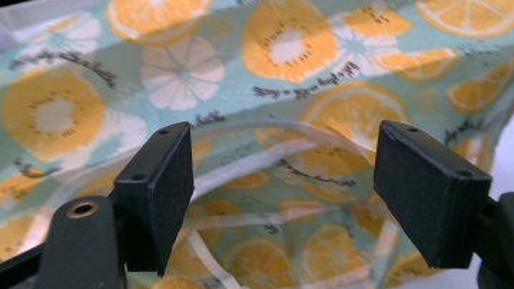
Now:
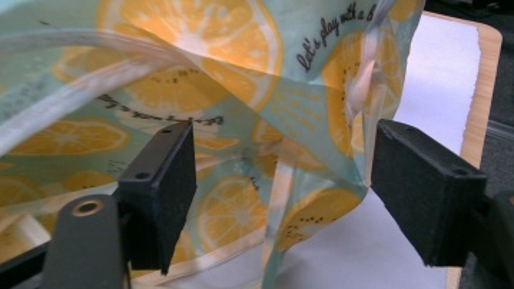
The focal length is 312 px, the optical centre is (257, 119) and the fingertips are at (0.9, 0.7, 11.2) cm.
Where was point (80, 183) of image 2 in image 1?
[215, 209]
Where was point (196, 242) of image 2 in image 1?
[300, 272]
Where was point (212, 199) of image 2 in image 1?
[314, 239]
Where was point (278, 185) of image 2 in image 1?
[384, 238]
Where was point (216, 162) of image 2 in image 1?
[321, 209]
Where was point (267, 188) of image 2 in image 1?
[362, 237]
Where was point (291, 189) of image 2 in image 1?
[397, 244]
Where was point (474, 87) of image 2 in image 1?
out of view
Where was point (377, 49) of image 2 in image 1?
[479, 148]
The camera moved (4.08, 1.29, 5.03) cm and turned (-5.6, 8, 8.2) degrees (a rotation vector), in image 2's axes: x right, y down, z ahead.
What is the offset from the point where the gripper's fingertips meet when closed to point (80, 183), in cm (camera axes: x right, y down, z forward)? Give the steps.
In image 1: (215, 209)
Lens distortion: small
Without the rotation = (215, 209) rotated by (5.6, -8, -8.2) degrees = (183, 187)
Disparity in x = 183 − 80 = 103 px
Pixels from centre = 183 − 257 = -74 px
Depth = (focal length × move right − pixels from centre × move ahead) / disparity = (312 × 4.08 − (-74) × 5.03) / 103 = (1272.96 − (-372.22)) / 103 = 1645.18 / 103 = 16.0 cm
Right of the camera = (x − centre x) × depth / focal length = (80 − 257) × 16.0 / 312 = -9.1 cm
Down from the camera = (y − centre y) × depth / focal length = (183 − 119) × 16.0 / 312 = 3.3 cm
From the fingertips = (right, down, depth) − fingertips = (-9.1, 3.3, 16.0) − (0.9, 0.7, 11.2) = (-10.0, 2.6, 4.8) cm
Is that point where the fingertips would close? no
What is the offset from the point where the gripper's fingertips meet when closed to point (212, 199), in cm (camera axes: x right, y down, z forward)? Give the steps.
In image 1: (314, 239)
Lens distortion: small
Without the rotation = (314, 239) rotated by (5.6, -8, -8.2) degrees = (282, 198)
Disparity in x = 282 − 212 = 70 px
Pixels from centre = 282 − 257 = 25 px
Depth = (focal length × move right − pixels from centre × move ahead) / disparity = (312 × 4.08 − 25 × 5.03) / 70 = (1272.96 − 125.75) / 70 = 1147.21 / 70 = 16.4 cm
Right of the camera = (x − centre x) × depth / focal length = (212 − 257) × 16.4 / 312 = -2.4 cm
Down from the camera = (y − centre y) × depth / focal length = (199 − 119) × 16.4 / 312 = 4.2 cm
From the fingertips = (right, down, depth) − fingertips = (-2.4, 4.2, 16.4) − (0.9, 0.7, 11.2) = (-3.3, 3.5, 5.2) cm
Is that point where the fingertips would close? no
